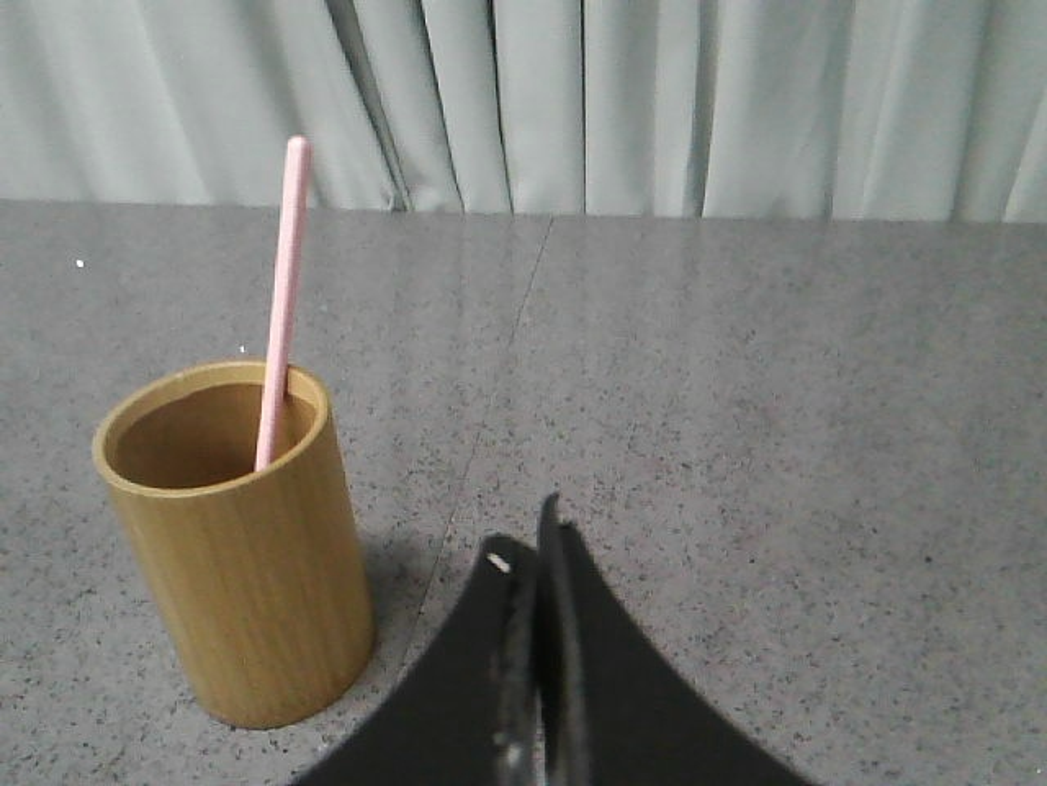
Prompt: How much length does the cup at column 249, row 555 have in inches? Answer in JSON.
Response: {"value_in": 5.8}

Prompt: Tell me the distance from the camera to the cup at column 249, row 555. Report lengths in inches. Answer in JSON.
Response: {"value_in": 11.0}

